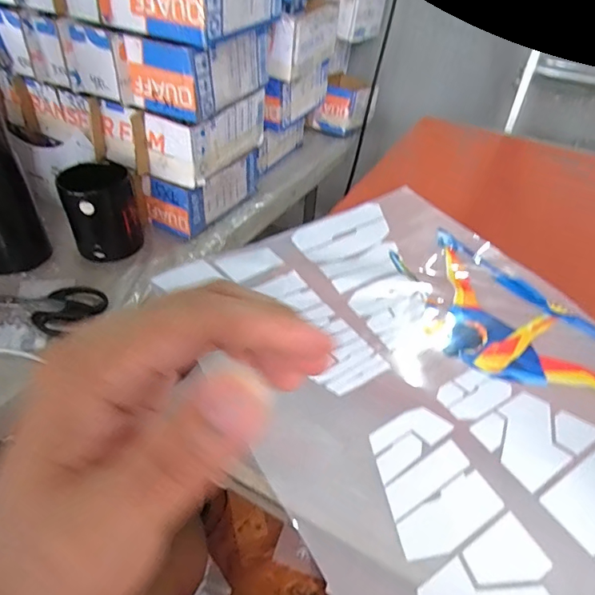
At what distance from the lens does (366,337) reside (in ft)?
1.035

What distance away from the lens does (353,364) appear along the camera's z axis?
29.8 centimetres

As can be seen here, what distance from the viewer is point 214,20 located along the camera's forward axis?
0.439 meters

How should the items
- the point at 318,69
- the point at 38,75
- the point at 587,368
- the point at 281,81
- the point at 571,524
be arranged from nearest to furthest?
the point at 571,524 → the point at 587,368 → the point at 38,75 → the point at 281,81 → the point at 318,69

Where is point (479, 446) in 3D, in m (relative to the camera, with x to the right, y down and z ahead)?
(0.104, 0.086, 0.260)

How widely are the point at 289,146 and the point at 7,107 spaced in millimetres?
435

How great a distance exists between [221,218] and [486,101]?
0.621 meters

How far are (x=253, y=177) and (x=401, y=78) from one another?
1.491 ft

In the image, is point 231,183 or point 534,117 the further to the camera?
point 534,117

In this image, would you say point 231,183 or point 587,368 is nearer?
point 587,368

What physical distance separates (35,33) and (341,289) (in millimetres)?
486

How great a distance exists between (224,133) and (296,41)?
0.167 meters

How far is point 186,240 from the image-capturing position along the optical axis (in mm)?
619

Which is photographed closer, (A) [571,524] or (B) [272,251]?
(A) [571,524]

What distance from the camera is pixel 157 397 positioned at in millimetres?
134

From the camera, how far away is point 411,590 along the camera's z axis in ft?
0.717

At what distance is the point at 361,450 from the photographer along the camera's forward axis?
0.264m

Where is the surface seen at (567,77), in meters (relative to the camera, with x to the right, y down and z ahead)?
(0.406, -0.330, 0.682)

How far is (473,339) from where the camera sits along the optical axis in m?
0.319

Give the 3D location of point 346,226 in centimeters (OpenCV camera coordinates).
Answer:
(4.5, -6.5, 41.6)

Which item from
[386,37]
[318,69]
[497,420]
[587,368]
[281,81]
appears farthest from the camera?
[386,37]

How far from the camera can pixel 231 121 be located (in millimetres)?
570

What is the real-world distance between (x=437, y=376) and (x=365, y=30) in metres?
0.749
